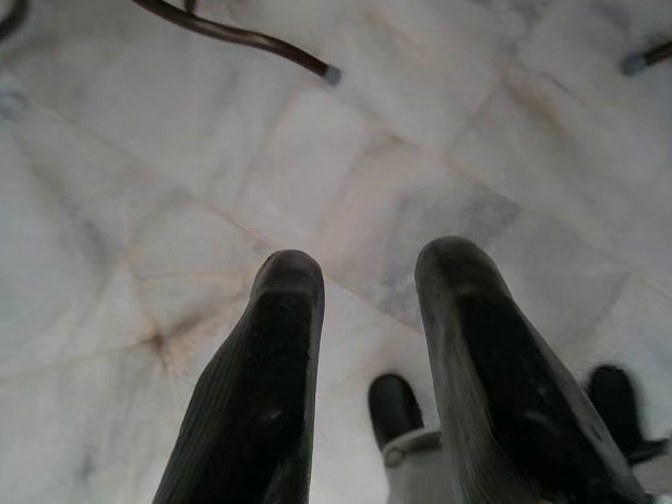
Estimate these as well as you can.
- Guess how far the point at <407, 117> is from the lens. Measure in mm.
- 708 millimeters
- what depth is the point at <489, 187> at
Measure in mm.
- 682 millimeters
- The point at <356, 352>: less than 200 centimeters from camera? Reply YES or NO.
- YES
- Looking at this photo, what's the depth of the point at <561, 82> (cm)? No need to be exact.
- 71 centimeters
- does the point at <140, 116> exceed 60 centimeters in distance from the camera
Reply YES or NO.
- YES
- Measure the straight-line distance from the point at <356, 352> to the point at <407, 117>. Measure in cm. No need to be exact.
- 38 centimeters
